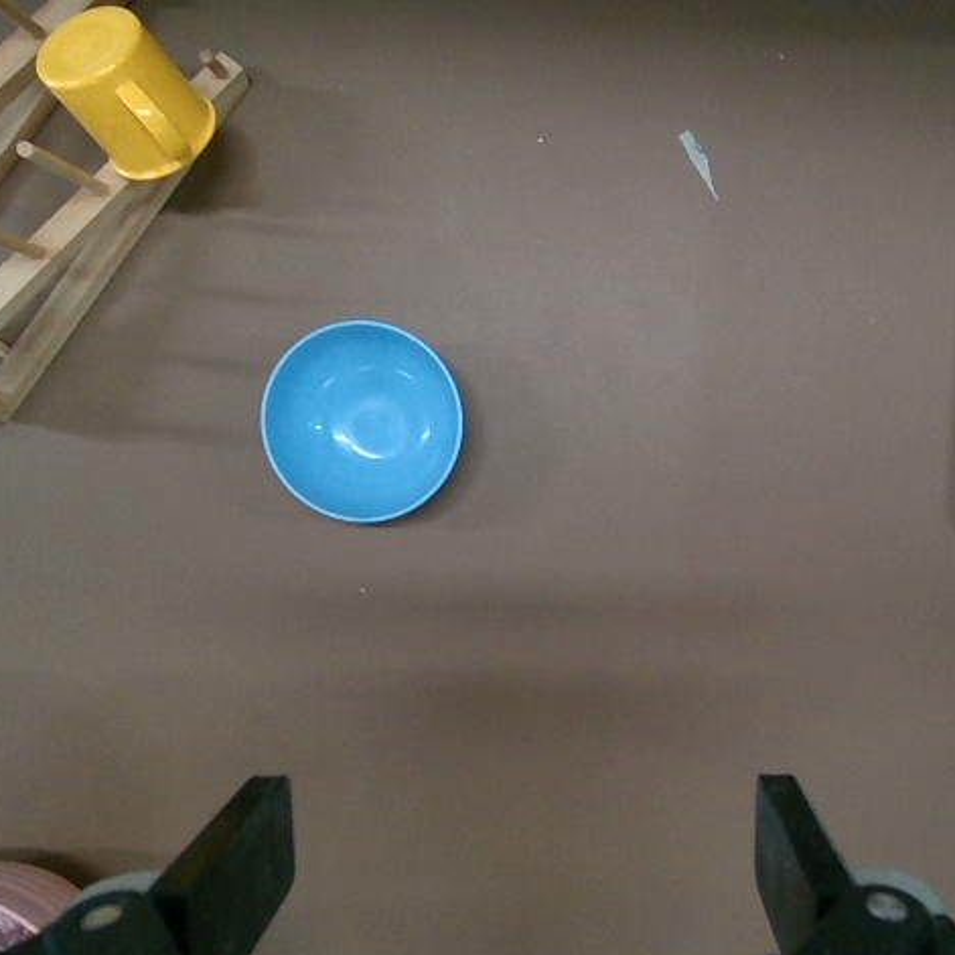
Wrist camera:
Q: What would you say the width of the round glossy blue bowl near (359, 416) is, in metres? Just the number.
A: 0.13
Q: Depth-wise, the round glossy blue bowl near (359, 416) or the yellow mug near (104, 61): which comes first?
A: yellow mug
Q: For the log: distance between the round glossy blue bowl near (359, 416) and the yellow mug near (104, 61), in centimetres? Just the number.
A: 25
